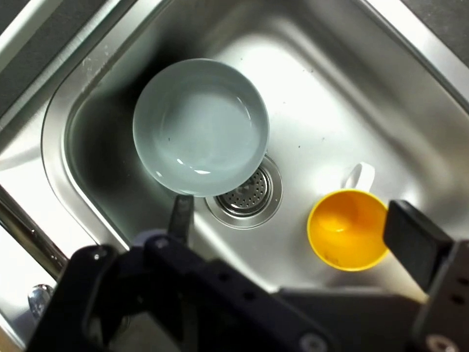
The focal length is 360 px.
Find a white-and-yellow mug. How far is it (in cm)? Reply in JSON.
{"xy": [347, 230], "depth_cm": 50.5}
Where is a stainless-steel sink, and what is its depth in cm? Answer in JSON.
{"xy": [427, 161], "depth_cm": 46.8}
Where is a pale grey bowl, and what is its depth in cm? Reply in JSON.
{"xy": [200, 126], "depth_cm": 52.2}
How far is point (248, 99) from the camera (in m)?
0.494
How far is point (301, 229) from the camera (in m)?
0.521
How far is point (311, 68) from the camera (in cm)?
49.3
